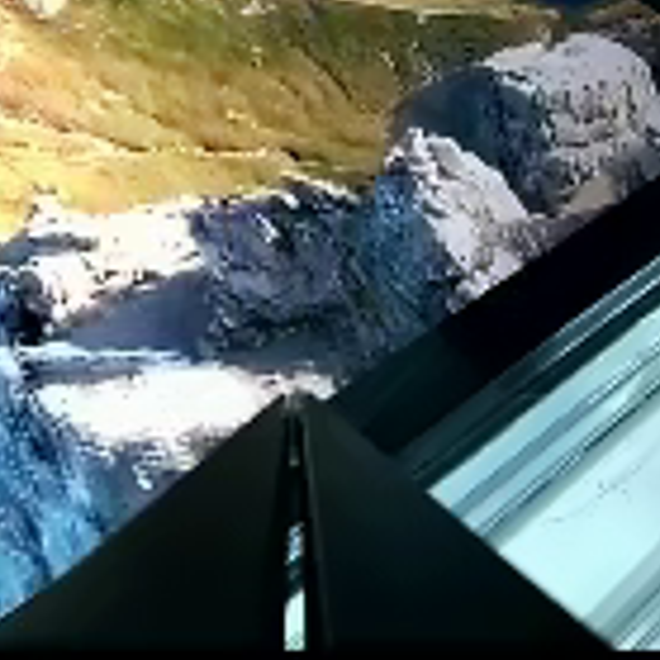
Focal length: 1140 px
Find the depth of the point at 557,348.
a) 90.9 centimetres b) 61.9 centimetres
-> b
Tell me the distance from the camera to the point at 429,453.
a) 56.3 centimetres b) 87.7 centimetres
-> a
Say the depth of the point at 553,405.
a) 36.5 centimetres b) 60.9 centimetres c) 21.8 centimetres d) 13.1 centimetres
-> b
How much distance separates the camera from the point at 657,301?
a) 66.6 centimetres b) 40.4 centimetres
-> a
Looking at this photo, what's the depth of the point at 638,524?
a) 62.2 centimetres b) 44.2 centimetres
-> a
